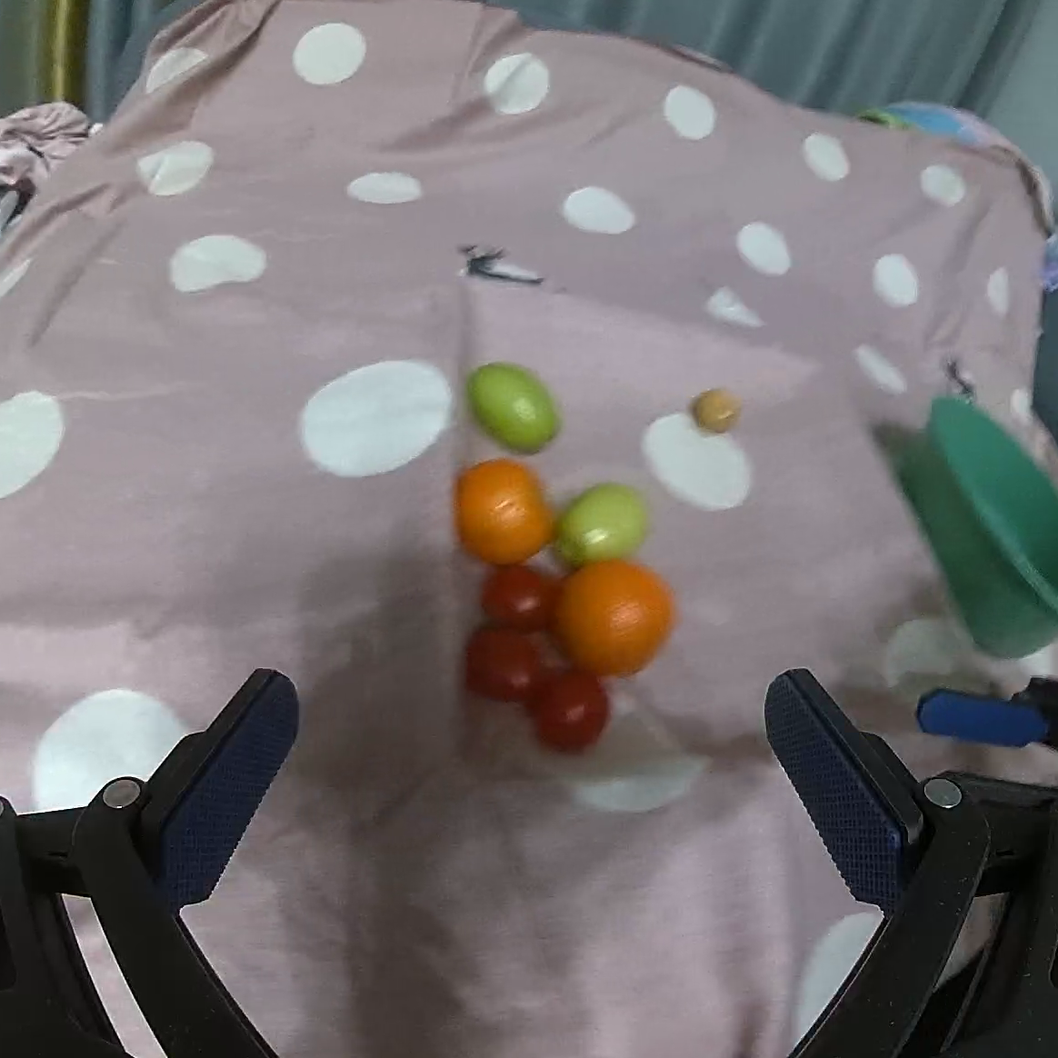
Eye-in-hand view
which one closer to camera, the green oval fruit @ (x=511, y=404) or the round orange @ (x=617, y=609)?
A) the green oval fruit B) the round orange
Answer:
B
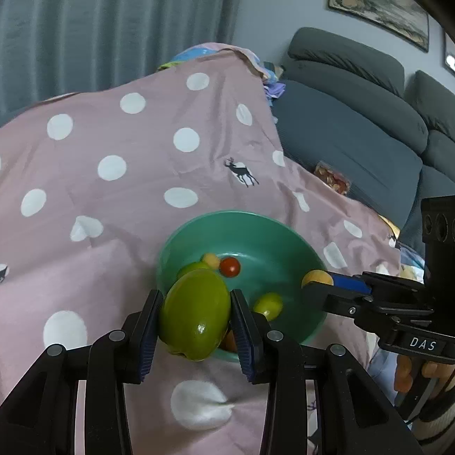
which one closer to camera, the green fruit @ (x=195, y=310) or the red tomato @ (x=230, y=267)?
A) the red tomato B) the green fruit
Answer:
B
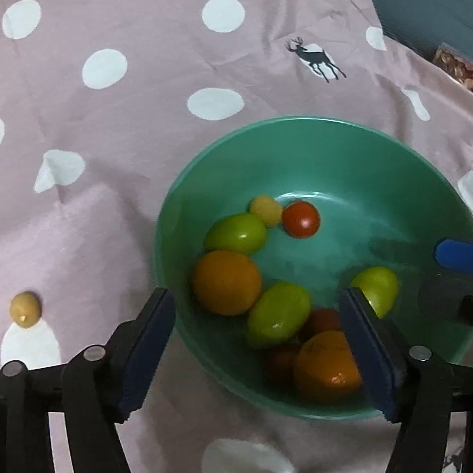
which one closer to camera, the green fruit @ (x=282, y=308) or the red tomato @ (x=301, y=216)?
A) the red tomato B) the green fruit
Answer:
B
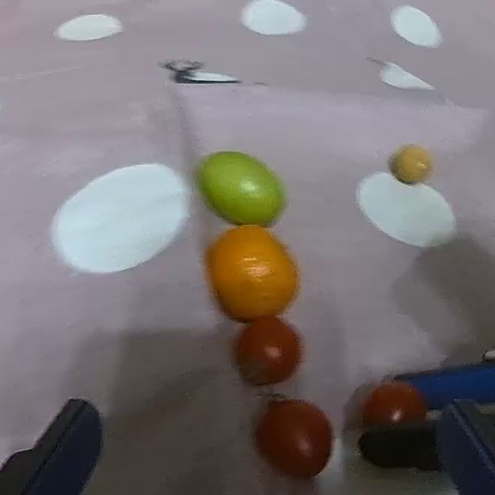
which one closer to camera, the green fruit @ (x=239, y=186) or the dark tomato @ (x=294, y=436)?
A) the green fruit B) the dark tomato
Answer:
B
